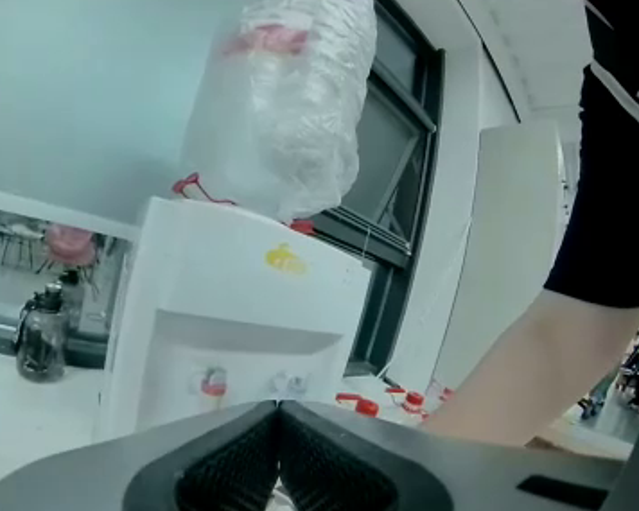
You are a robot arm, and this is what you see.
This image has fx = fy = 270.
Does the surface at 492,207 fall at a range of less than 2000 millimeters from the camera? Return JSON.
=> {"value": true}
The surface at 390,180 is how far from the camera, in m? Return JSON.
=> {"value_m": 1.705}
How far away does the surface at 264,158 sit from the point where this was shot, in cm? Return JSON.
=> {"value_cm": 32.4}
